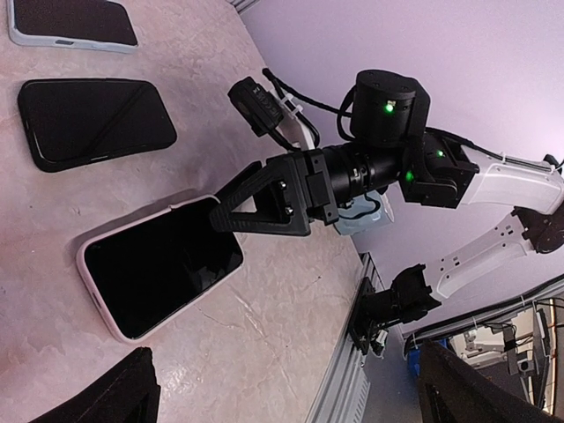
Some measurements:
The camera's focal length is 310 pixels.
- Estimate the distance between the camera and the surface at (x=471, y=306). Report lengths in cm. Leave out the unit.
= 69.9
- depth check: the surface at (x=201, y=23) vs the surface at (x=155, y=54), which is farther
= surface at (x=201, y=23)
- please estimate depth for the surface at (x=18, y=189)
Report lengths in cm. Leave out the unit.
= 14.7
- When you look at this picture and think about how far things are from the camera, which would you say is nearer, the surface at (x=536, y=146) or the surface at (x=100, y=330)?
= surface at (x=100, y=330)
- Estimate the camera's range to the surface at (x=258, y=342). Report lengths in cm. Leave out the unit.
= 29.8
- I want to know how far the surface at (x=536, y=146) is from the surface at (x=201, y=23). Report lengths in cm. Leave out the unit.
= 75.0
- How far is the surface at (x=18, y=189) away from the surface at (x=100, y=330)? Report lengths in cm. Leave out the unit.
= 10.6
